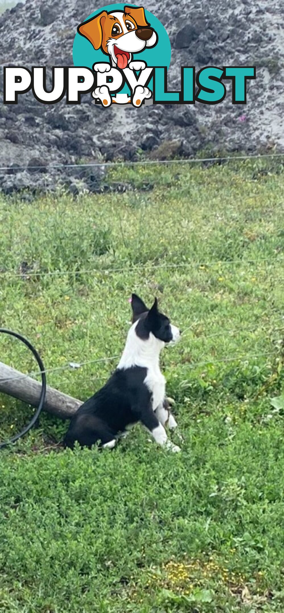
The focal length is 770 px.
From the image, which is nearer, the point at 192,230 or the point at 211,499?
the point at 211,499

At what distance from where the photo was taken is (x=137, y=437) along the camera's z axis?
18.0ft

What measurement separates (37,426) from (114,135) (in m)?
11.2

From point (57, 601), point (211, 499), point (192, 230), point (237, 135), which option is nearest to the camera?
point (57, 601)

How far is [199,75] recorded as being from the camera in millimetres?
17938

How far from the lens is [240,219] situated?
35.1 feet

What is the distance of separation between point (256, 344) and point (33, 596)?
3.49m

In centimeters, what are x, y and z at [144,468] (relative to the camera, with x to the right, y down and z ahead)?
(2, 103, 488)

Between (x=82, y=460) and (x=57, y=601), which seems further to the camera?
(x=82, y=460)

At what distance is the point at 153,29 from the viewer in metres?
18.9

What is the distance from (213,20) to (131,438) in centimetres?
1574

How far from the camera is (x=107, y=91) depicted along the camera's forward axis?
56.5ft

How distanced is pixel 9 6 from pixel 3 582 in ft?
87.7

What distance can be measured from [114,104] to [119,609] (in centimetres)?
1479

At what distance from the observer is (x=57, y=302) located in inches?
318

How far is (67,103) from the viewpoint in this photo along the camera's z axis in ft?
55.8

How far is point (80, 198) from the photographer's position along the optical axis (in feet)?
39.1

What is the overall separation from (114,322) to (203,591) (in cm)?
386

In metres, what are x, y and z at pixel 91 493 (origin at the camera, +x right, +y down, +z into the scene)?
(-0.30, 1.13, 4.62)

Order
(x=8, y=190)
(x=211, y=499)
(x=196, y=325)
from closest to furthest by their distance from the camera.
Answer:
(x=211, y=499), (x=196, y=325), (x=8, y=190)

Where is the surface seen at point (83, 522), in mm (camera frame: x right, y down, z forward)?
(-336, 1234, 4398)

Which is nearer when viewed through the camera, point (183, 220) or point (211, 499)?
point (211, 499)

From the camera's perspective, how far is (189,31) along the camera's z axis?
734 inches
